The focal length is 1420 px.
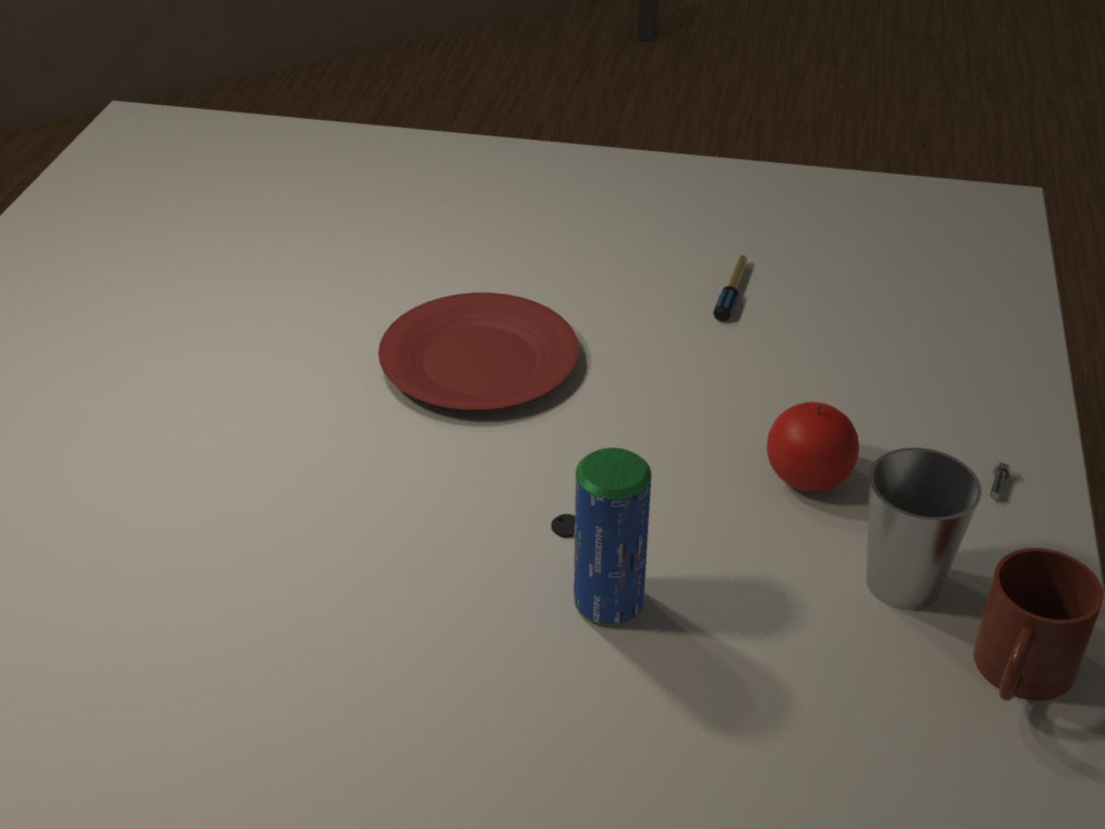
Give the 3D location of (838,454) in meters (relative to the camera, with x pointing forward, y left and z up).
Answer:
(1.132, -0.228, -0.032)

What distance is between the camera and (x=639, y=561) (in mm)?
1023

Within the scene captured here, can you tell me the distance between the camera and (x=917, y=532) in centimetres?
100.7

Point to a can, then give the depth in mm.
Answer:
(610, 534), 994 mm

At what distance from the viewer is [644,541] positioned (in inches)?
40.02

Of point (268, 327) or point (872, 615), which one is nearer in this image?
point (872, 615)

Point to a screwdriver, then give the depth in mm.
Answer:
(729, 293), 1374 mm

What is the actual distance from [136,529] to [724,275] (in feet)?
2.065

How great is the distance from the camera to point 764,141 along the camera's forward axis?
332.3 centimetres

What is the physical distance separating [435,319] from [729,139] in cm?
212.4

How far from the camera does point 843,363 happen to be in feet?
4.311

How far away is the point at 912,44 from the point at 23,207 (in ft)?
9.165

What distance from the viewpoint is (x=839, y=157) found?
128.50 inches

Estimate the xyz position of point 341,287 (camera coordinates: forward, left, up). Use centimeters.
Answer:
(141.1, 21.0, 12.6)

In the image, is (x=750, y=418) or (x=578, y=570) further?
(x=750, y=418)

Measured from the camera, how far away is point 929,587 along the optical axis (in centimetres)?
105.2

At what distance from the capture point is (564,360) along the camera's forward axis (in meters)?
1.292

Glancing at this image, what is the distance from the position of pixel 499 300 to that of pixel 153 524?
1.326 ft

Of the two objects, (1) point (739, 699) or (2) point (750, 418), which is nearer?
(1) point (739, 699)
